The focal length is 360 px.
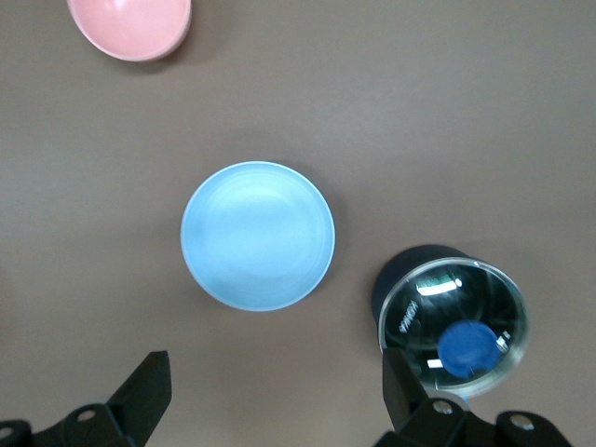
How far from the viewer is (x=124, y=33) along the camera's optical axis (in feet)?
1.442

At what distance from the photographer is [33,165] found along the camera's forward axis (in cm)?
48.8

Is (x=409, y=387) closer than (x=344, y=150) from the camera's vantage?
Yes

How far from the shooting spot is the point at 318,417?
0.535 metres

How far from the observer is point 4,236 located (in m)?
0.506

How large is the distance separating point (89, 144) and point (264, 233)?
0.264 meters

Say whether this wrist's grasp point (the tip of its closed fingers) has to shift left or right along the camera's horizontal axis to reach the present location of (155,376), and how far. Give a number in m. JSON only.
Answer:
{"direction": "left", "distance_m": 0.043}

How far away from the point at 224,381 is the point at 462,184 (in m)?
0.434

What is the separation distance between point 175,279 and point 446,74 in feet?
1.479

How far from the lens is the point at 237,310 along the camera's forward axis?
0.513 metres

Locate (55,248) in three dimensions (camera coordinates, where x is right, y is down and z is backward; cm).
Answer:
(-34.7, 3.3, -50.6)

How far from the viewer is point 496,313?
16.33 inches

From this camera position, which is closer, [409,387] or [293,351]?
[409,387]

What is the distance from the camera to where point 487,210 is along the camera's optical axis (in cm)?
47.3

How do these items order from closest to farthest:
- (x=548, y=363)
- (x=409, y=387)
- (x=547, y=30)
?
1. (x=409, y=387)
2. (x=547, y=30)
3. (x=548, y=363)

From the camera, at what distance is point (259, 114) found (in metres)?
0.465

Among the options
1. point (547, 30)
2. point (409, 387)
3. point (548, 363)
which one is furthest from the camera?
point (548, 363)

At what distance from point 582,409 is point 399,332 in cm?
34.2

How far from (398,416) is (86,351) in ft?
1.808

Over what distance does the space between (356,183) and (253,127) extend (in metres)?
0.153

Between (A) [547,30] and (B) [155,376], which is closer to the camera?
(B) [155,376]

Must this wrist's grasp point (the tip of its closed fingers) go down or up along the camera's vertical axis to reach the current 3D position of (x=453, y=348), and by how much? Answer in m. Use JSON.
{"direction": "down", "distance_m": 0.069}

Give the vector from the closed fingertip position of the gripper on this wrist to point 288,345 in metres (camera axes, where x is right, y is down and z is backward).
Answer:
(-0.007, 0.115, -0.355)

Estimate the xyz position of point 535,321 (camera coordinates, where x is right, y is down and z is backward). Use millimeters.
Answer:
(327, 135, -497)

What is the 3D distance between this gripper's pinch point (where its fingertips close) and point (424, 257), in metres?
0.311

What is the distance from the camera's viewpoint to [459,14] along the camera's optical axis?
1.423 ft

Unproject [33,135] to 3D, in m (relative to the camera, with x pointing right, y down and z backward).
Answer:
(-0.359, -0.121, -0.481)
